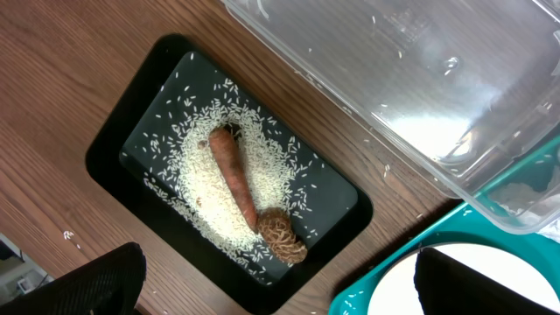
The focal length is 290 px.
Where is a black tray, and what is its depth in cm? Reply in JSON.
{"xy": [261, 283], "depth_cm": 34.7}
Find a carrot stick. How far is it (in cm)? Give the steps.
Pixel: (222, 143)
Opposite edges: (216, 129), (256, 225)
Size in pixels = sqrt((256 - 216)^2 + (225 - 129)^2) = 104 px
Real size ≈ 11.5 cm
Distance from the camera = focal length * real size / size in pixels = 290 * 11.5 / 104 = 32.1 cm
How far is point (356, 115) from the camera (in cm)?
29.4
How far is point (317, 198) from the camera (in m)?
0.316
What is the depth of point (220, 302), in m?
0.365
